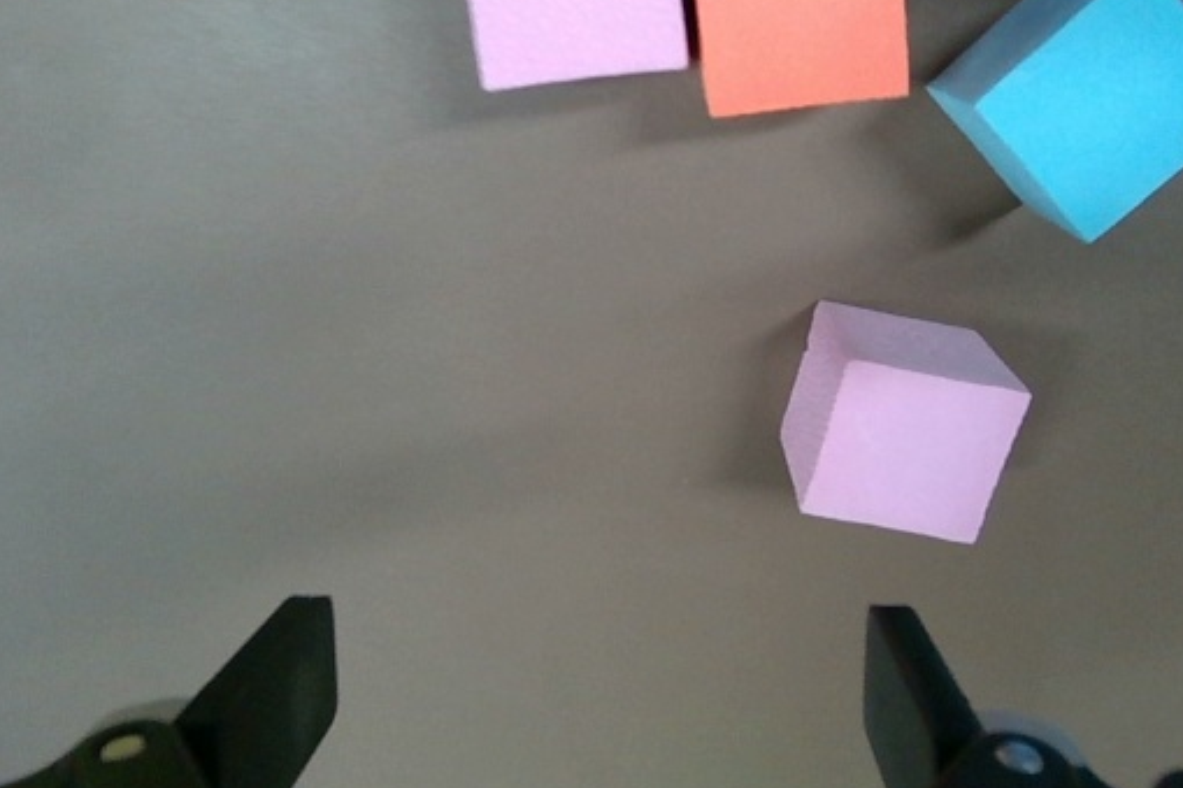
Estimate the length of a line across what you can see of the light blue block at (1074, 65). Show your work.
Actual size ≈ 7.4 cm
Opposite edges: (1021, 2), (1168, 179)
Size in pixels = sqrt((1168 - 1021)^2 + (179 - 2)^2) = 230 px
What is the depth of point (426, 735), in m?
0.421
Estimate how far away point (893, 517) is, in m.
0.310
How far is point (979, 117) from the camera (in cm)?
27.1
